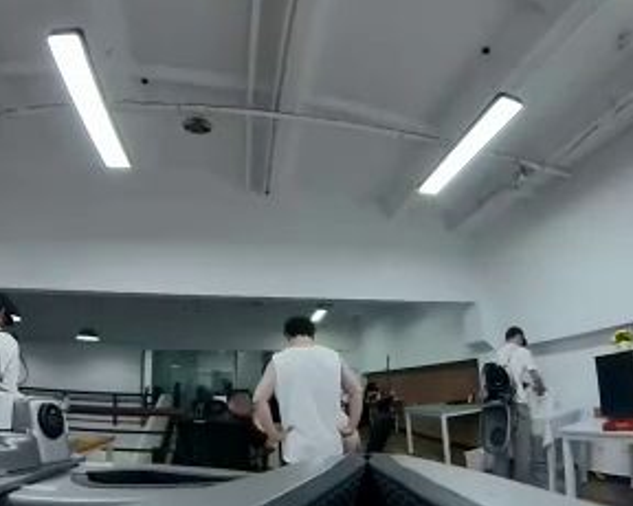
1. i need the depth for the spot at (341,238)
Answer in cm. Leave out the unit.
352.3
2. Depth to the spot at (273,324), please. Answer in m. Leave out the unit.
4.852
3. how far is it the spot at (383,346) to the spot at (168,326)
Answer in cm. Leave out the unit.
326.2
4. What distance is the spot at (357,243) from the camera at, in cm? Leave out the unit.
353.4
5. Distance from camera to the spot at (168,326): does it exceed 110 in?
Yes
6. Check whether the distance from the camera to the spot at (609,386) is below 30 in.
No
